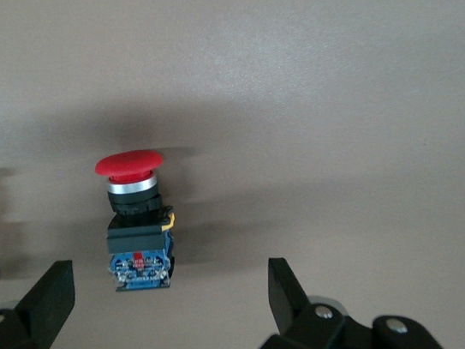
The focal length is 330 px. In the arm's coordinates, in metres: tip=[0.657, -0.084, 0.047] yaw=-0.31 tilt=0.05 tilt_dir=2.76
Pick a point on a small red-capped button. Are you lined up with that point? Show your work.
Small red-capped button: at (128, 166)
Spot straight below the gripper: (179, 225)
Error right in the picture ≈ -0.026 m
Error up in the picture ≈ 0.044 m
Picture right, in the arm's axes = (cos(yaw), sin(yaw)) = (cos(-0.31), sin(-0.31)) = (0.952, -0.305)
Picture up, in the arm's axes = (-sin(yaw), cos(yaw)) = (0.305, 0.952)
Move = error right × picture right + error up × picture up = -0.026 × (0.952, -0.305) + 0.044 × (0.305, 0.952) = (-0.011, 0.050) m
New position = tip + move = (0.657, -0.084) + (-0.011, 0.050) = (0.646, -0.034) m
Length of the move = √((-0.011)² + 0.050²) = 0.051 m
Lined up (within 0.02 m)? 0.051 ≥ 0.02, so no
